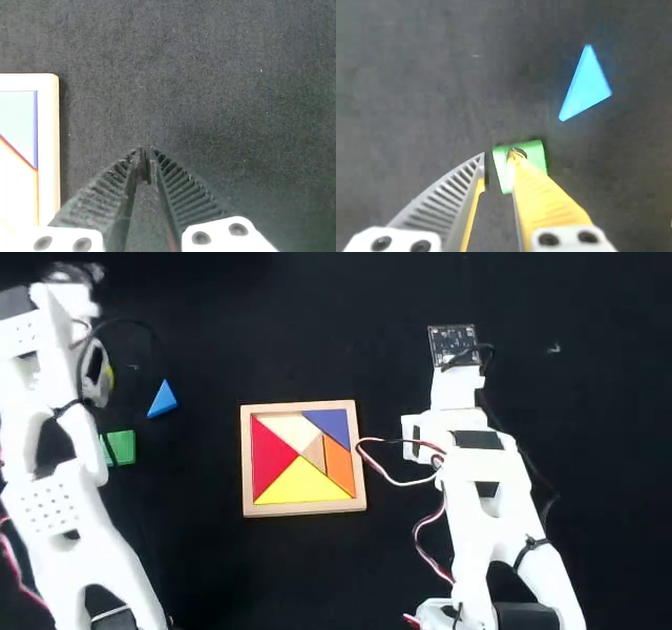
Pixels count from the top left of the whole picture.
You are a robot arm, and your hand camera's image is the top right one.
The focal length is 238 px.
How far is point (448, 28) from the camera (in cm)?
14.0
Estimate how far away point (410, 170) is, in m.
0.173
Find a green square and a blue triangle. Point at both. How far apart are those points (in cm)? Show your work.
Green square: at (534, 153), depth ≈ 16.0 cm
Blue triangle: at (587, 86), depth ≈ 14.3 cm
Difference across the image ≈ 5.1 cm
Depth difference = 16.0 − 14.3 = 1.7 cm
Total distance = √(difference across the image² + depth difference²) = √(5.1² + 1.7²) = 5.4 cm
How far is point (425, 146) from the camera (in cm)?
16.5
